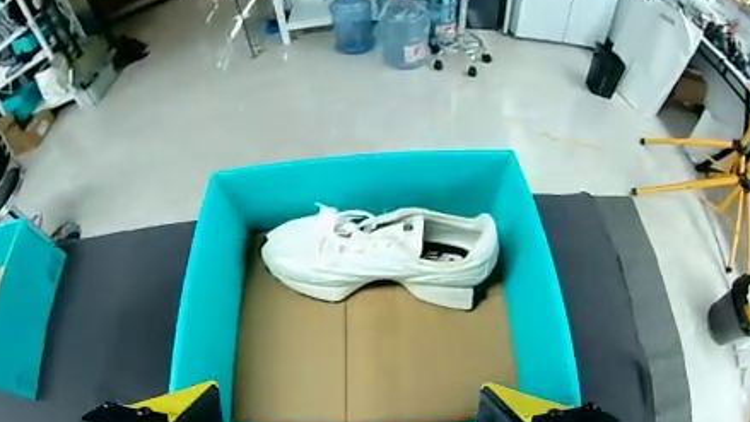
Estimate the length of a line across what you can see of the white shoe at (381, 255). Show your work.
Physical size ≈ 27.7 cm
Edge pixels: (264, 249), (496, 261)
Size in the image = sqrt((496 - 264)^2 + (261 - 249)^2) = 232 px
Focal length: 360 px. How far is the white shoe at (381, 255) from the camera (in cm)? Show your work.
Depth = focal length * physical size / size in the image = 360 * 27.7 / 232 = 43.0 cm
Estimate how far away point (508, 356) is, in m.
0.40
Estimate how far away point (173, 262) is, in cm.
52.4
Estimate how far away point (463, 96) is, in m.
1.81
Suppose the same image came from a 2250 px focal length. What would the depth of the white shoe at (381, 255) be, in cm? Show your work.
Depth = focal length * physical size / size in the image = 2250 * 27.7 / 232 = 268.6 cm
